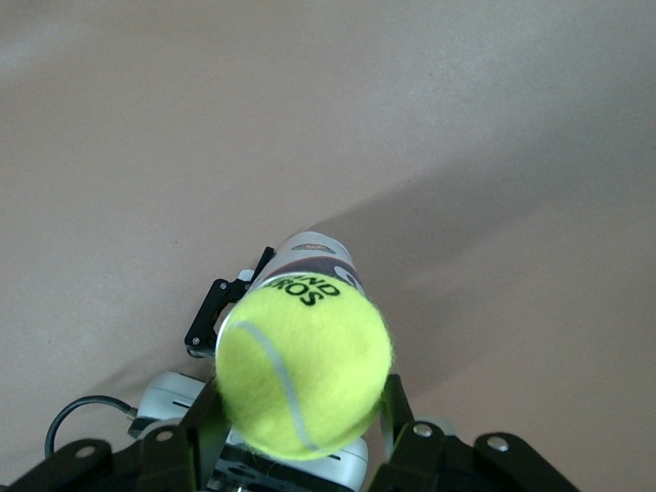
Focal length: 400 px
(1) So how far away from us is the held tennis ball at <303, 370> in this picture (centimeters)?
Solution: 13.0 centimeters.
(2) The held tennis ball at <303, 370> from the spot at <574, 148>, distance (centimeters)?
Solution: Around 36.0 centimeters, point to point.
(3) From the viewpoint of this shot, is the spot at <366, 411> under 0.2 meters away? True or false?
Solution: true
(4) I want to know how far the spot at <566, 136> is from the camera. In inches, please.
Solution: The spot at <566, 136> sits about 14.4 inches away.
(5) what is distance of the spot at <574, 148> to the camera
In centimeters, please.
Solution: The spot at <574, 148> sits about 36.6 centimeters away.
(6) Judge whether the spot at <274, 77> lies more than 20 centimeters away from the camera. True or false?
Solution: true
